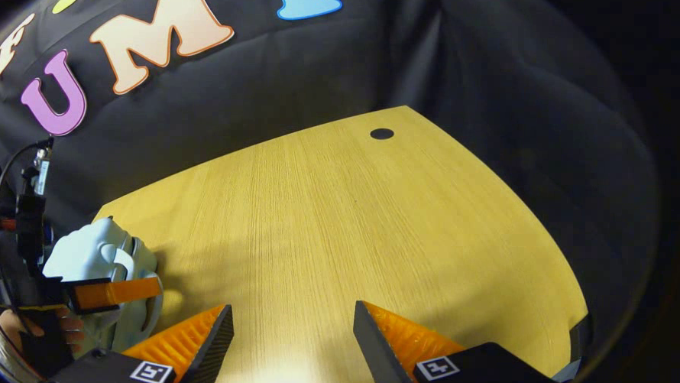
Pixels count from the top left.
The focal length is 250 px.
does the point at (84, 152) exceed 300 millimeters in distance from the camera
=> yes
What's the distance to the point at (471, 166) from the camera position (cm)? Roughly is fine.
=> The point at (471, 166) sits about 45 centimeters away.
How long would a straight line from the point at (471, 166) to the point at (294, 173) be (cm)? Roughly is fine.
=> That's roughly 37 centimeters.
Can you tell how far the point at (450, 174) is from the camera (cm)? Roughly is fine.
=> Depth: 44 centimeters.
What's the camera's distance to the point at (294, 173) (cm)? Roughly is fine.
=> Approximately 52 centimeters.
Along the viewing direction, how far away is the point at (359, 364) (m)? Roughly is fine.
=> 0.21 meters, roughly.
